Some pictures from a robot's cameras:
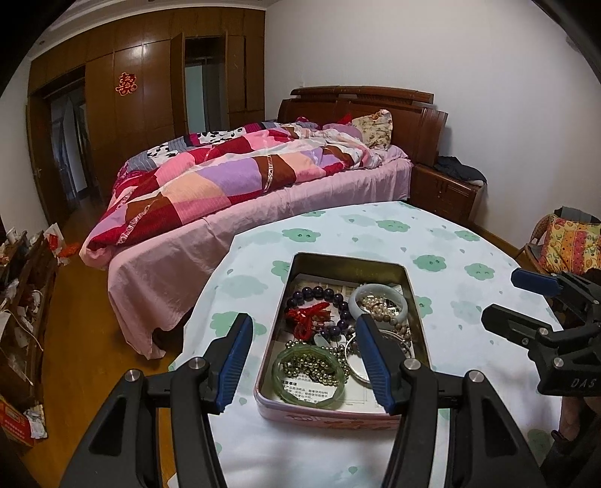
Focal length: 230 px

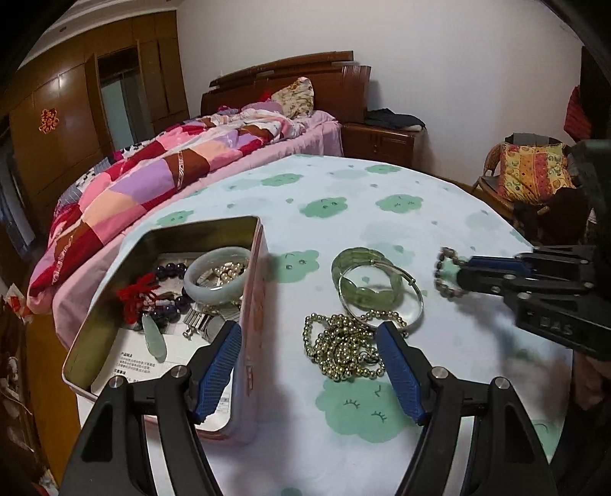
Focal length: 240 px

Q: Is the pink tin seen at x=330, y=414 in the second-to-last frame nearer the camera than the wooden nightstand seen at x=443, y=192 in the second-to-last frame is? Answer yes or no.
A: Yes.
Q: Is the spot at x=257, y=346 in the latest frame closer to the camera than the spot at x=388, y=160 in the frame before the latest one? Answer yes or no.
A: Yes.
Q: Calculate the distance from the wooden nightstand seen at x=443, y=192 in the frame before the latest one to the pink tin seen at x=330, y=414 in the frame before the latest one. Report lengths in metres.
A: Approximately 1.68 m.
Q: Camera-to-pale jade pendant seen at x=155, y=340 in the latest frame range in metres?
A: Approximately 0.16 m.
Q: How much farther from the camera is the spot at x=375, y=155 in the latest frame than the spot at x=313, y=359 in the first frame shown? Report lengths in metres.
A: 1.24 m.
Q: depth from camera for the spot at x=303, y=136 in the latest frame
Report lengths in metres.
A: Approximately 1.27 m.
